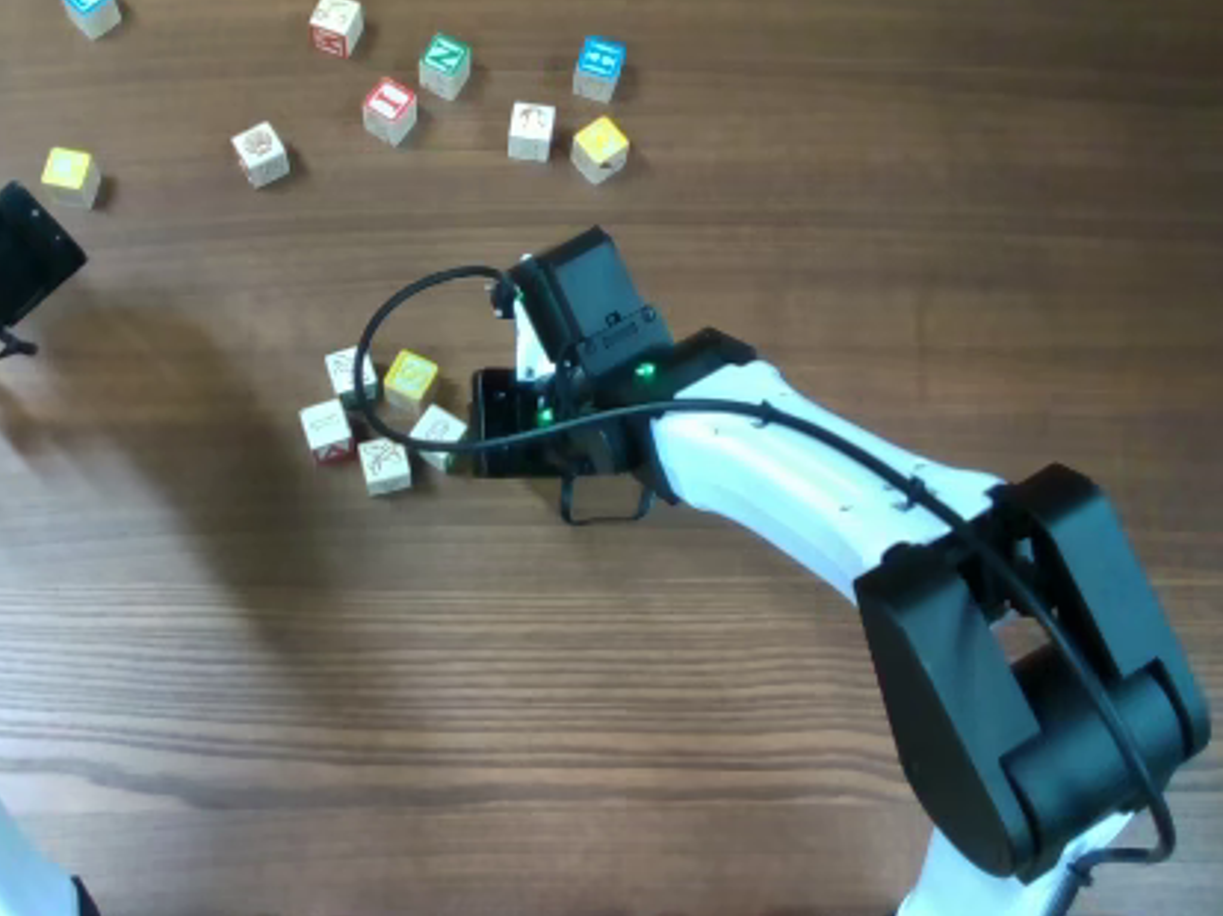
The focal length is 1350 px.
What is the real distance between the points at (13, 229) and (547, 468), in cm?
36.3
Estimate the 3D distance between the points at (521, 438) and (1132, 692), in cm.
40.6
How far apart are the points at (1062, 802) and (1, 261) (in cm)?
66.2
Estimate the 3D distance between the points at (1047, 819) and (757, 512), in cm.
18.0
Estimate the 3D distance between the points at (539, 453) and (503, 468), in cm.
2.3
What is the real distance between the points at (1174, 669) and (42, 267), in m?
0.656
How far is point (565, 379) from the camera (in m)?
0.779
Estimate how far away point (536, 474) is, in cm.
82.3
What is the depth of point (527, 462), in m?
0.821
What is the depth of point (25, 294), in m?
0.840
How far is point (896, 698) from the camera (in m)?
0.495
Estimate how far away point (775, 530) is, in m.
0.589
